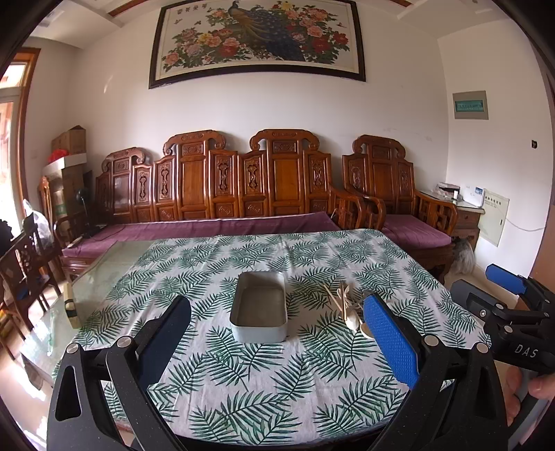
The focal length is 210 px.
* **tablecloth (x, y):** (x=243, y=382)
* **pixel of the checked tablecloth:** Checked tablecloth not visible.
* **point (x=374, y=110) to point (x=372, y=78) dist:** 0.31 m.
